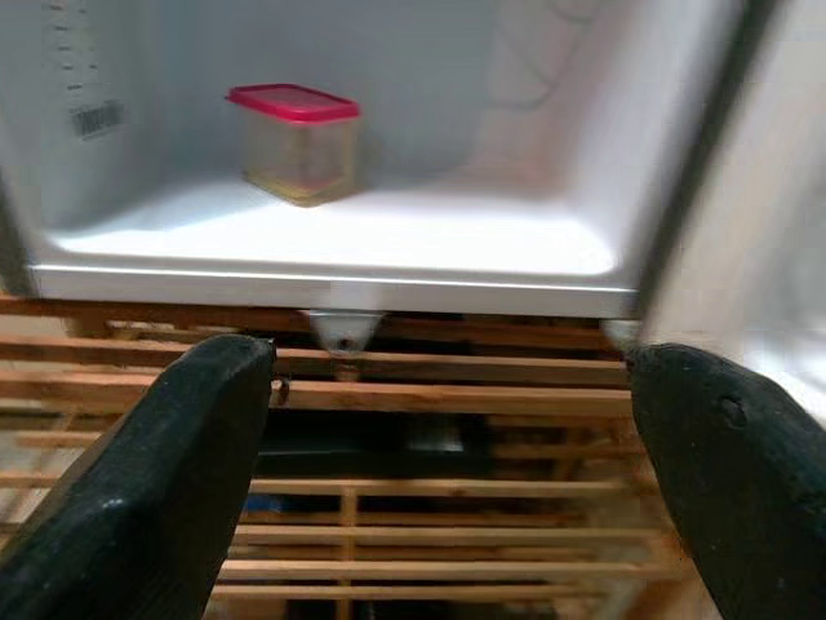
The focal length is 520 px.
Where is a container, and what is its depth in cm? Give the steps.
Position in the image: (298, 144)
Edges: (244, 145), (356, 145)
Size in pixels = 356 - 244 = 112 px
Actual size: about 8.2 cm
Depth = focal length * actual size / size in pixels = 520 * 8.2 / 112 = 38.1 cm
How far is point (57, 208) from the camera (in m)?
0.315
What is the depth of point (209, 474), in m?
0.067
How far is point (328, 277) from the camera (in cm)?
32.2
